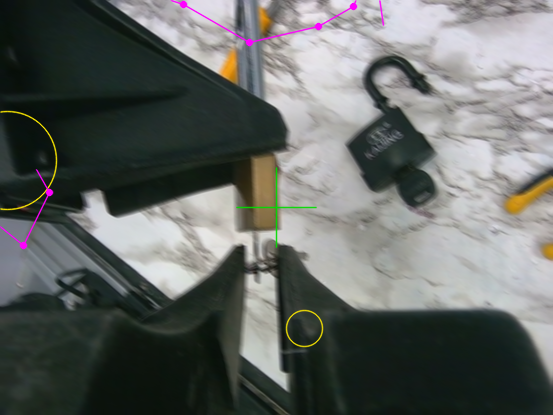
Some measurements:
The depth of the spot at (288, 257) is 4.9 inches.
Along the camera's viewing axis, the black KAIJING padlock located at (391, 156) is 10.4 inches out.
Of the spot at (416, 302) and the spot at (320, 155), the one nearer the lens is the spot at (416, 302).
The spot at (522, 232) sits 9.5 inches from the camera.
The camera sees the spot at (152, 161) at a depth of 3.9 inches.
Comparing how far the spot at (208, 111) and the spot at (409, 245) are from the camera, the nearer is the spot at (208, 111).
